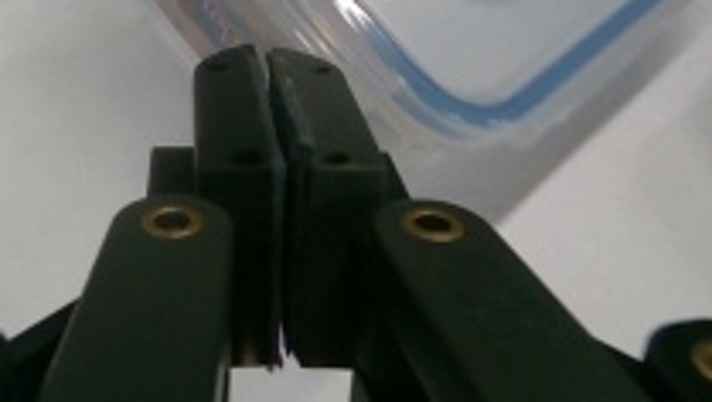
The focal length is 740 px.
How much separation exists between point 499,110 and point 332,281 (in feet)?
0.25

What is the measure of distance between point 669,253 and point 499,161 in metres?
0.06

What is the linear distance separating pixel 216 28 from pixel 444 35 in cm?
6.4

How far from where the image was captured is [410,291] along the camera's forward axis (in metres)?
0.07

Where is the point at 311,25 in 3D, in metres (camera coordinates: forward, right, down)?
(0.153, -0.009, -0.037)

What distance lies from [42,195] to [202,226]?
0.370ft

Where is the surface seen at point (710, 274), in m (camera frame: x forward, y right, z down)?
(0.253, 0.106, 0.021)

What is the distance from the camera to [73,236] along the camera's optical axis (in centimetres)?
17.2

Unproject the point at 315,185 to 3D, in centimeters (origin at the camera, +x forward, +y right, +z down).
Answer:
(8.4, -0.5, -0.2)

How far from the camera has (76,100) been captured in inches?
7.30

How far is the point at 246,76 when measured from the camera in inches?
4.19

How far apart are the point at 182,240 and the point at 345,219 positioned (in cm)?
2.0

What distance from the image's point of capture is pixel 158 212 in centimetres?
7.8

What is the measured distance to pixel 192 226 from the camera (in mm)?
78

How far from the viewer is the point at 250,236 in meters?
0.09

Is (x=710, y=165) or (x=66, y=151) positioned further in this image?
(x=710, y=165)

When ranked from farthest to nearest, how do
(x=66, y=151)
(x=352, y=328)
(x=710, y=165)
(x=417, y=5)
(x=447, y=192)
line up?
(x=710, y=165), (x=447, y=192), (x=66, y=151), (x=417, y=5), (x=352, y=328)

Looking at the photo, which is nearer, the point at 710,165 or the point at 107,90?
the point at 107,90

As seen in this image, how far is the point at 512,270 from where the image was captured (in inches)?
2.97

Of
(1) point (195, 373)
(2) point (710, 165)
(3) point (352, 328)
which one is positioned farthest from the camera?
(2) point (710, 165)

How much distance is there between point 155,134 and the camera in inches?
7.55

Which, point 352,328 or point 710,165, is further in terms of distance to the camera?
point 710,165
